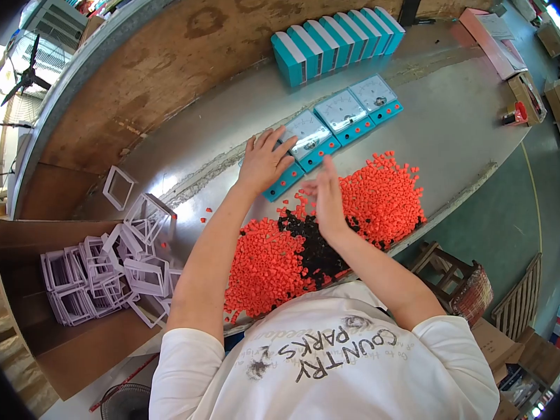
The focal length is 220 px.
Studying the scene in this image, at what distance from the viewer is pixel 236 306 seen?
0.512 m

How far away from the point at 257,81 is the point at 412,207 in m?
0.512

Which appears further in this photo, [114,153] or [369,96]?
[114,153]

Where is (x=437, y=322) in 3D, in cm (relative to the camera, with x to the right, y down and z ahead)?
(21.9, 16.2, 21.0)

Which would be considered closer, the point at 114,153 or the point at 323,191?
the point at 323,191

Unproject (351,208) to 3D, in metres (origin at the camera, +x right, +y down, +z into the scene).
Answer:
(0.163, -0.003, 0.469)

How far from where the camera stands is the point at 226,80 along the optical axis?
48.7cm

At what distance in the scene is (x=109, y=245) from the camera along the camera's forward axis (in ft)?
1.461

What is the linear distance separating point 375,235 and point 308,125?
0.962ft

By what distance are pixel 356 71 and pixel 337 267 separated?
20.31 inches

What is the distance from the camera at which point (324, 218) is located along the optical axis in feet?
1.199

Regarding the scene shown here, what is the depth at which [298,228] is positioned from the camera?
19.06 inches

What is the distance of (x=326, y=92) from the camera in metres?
0.481

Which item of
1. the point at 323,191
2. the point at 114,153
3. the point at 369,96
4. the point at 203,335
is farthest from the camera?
the point at 114,153

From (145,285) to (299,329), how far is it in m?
0.514

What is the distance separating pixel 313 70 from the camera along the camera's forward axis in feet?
1.430

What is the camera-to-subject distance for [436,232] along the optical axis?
116.4cm

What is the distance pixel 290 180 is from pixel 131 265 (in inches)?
18.64

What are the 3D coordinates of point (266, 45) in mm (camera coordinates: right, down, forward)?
(-38, -405, 416)

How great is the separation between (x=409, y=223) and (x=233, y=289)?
46.5cm

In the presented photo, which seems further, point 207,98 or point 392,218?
point 207,98

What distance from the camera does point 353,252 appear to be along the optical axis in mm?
353

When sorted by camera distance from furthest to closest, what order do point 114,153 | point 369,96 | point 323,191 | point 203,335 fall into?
point 114,153 > point 369,96 > point 323,191 > point 203,335
